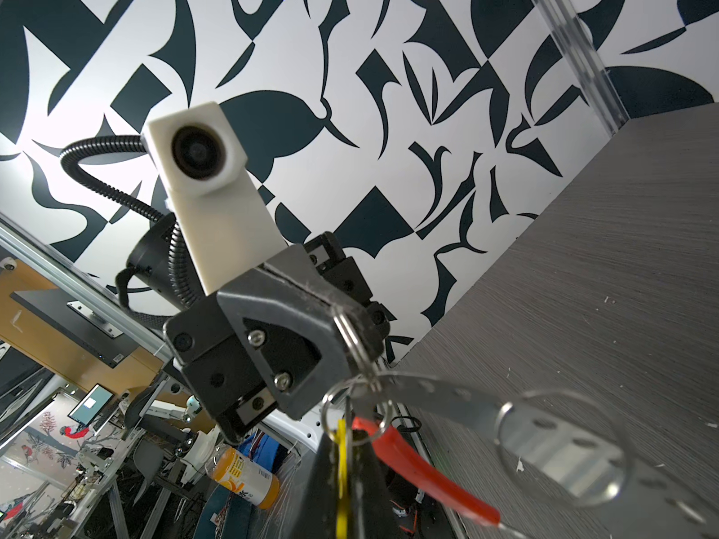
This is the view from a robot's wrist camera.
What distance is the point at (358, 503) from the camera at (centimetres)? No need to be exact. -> 6
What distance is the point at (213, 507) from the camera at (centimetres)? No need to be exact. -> 76
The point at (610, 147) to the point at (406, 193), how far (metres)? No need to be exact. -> 0.42
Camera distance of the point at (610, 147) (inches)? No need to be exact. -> 26
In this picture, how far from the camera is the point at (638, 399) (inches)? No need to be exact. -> 13
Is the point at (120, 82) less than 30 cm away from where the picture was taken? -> no
